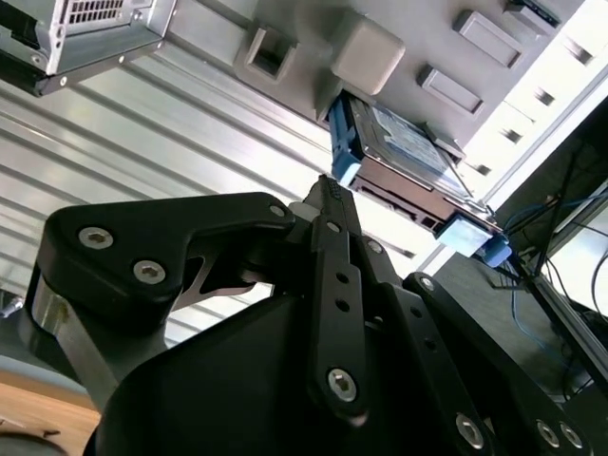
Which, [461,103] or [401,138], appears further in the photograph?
[461,103]

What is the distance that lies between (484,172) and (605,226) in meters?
1.15

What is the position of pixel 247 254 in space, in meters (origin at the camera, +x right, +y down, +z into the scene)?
(-0.016, 0.009, 0.111)

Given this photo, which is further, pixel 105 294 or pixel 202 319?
pixel 202 319

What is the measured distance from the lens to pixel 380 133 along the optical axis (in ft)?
0.80

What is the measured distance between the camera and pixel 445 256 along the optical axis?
425 mm

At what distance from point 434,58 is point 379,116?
7.7 centimetres

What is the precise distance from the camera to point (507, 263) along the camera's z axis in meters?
1.19

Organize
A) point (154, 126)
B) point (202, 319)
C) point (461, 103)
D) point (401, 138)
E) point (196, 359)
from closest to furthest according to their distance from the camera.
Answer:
point (196, 359) → point (401, 138) → point (461, 103) → point (154, 126) → point (202, 319)

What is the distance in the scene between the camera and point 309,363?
0.07 meters

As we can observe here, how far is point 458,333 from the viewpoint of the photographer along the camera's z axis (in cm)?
10.4

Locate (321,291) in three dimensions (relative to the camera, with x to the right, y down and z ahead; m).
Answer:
(0.004, 0.015, 0.088)

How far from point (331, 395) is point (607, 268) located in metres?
1.61

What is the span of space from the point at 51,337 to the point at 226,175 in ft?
0.98

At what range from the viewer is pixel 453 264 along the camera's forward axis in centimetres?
145.8

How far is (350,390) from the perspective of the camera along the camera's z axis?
0.07 meters

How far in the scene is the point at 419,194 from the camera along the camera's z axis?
0.688ft
